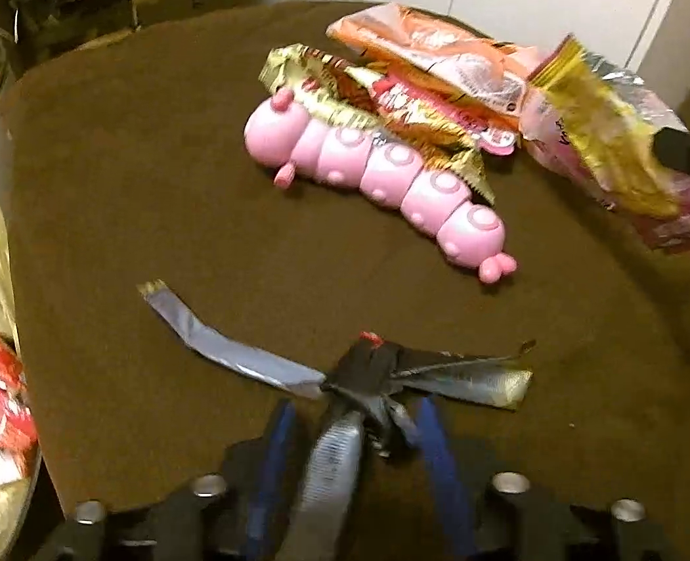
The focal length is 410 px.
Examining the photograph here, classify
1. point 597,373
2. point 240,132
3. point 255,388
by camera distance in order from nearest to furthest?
point 255,388, point 597,373, point 240,132

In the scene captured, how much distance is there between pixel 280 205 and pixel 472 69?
0.15m

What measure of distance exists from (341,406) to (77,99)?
0.901 ft

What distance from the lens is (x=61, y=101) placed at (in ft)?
0.71

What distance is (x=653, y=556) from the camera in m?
0.04

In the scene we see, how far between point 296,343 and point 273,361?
0.01 meters

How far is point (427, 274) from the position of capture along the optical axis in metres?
0.17

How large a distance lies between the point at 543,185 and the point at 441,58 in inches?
4.01

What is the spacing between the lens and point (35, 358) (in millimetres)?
119

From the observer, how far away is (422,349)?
0.15 m

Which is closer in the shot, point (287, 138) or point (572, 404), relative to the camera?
point (572, 404)

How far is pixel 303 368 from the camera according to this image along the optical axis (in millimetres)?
131

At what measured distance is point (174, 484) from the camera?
0.345 feet

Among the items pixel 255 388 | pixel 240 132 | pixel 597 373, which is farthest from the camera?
pixel 240 132

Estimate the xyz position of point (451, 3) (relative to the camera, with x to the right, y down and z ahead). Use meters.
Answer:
(0.208, -0.565, 0.653)

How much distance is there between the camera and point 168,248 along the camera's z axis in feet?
0.51

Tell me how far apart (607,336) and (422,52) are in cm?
19.1

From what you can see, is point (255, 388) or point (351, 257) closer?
point (255, 388)

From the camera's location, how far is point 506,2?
1.808 ft

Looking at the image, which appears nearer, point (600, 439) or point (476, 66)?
point (600, 439)

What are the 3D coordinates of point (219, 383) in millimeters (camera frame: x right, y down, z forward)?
(-42, 34, 127)

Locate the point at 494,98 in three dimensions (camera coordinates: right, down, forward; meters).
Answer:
(0.087, -0.109, 0.210)

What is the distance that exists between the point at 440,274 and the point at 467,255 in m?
0.01
